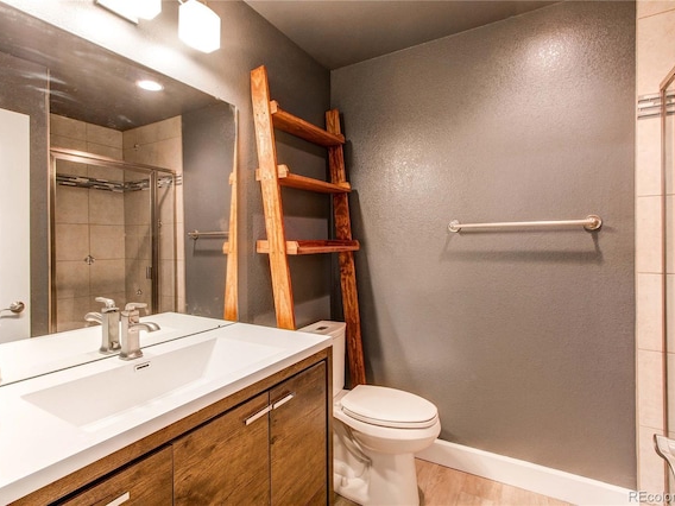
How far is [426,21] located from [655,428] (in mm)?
2112

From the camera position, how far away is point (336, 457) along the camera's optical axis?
1.77 m

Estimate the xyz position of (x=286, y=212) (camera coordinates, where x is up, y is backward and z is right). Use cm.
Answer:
(23, -188, -28)

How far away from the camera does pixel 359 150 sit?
2162 millimetres

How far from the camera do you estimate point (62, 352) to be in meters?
0.97

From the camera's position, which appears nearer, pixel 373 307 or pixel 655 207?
pixel 655 207

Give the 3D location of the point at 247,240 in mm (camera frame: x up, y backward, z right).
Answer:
(60, -1635, -434)

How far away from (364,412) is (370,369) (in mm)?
612

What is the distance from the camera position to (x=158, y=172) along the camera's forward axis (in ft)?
4.12

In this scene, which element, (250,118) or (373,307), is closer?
(250,118)

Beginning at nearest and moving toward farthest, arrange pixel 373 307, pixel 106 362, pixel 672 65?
pixel 106 362, pixel 672 65, pixel 373 307

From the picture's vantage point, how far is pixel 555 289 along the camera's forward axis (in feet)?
5.57

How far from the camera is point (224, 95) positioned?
1.50 meters

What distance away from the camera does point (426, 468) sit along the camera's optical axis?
188cm

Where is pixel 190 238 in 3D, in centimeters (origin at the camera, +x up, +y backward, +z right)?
(6, -138, -60)

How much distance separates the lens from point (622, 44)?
5.15ft

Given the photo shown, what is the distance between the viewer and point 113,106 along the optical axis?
1106mm

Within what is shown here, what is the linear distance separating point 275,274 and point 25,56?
1.11 m

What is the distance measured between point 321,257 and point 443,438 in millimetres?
1249

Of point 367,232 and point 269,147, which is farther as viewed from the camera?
point 367,232

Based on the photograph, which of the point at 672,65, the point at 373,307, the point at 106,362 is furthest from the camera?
the point at 373,307

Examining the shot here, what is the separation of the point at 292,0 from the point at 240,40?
1.02 ft

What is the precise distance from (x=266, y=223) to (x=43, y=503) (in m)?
1.22
